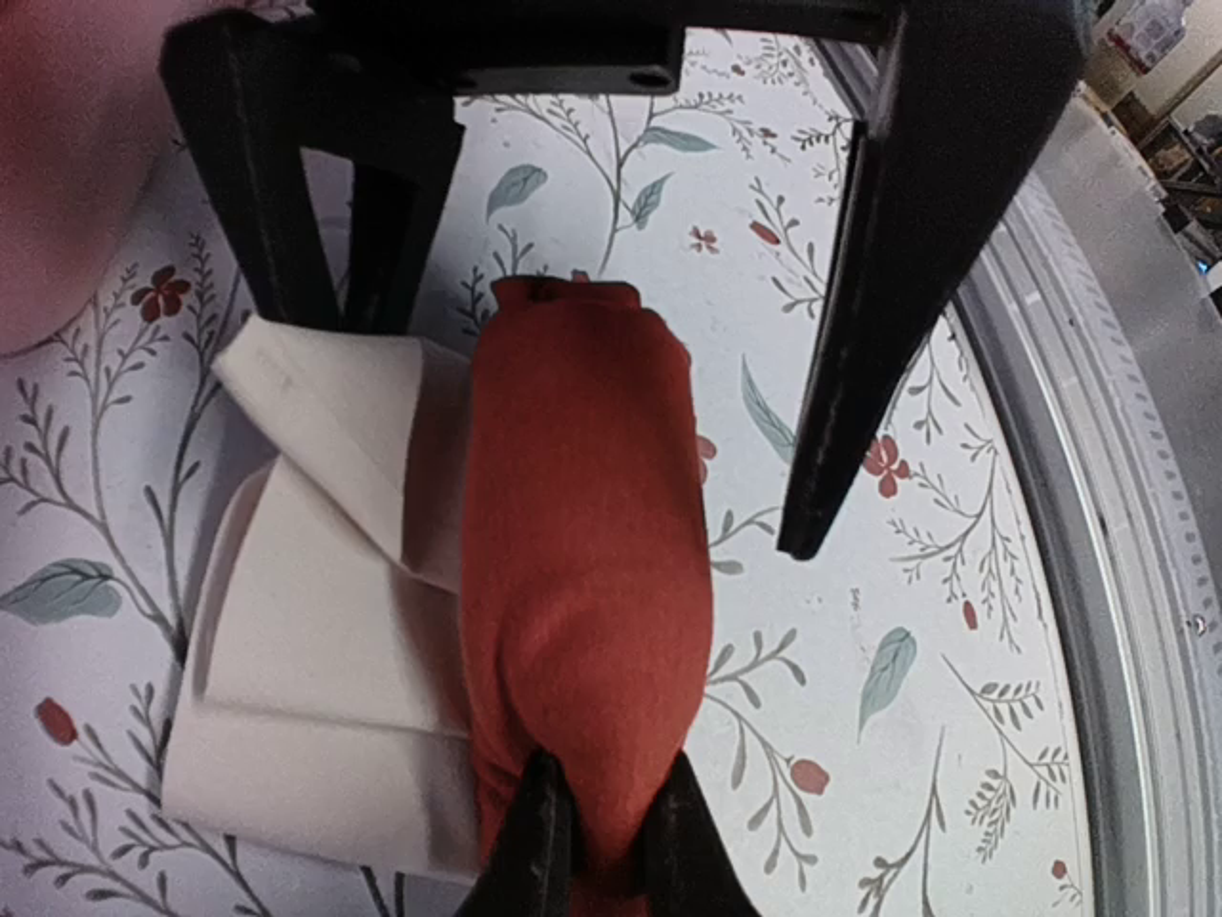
**Question:** teleop here, will the rust-red underwear fit between the pads at 60 millimeters open? Answer yes or no.
**Answer:** Yes

**Question:** Where along the depth axis is the rust-red underwear, counting from the camera?
**Answer:** 87 millimeters

